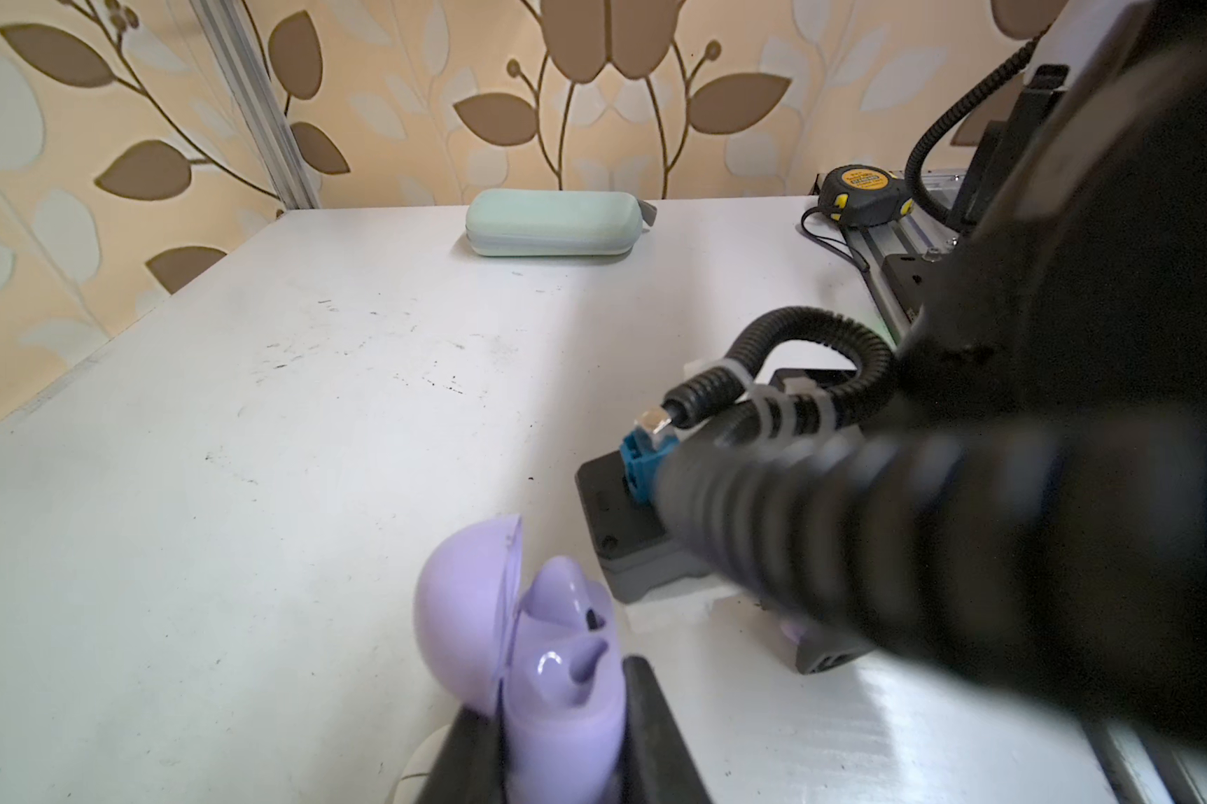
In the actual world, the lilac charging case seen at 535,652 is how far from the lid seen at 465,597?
0.015 metres

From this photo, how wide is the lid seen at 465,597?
0.018 metres

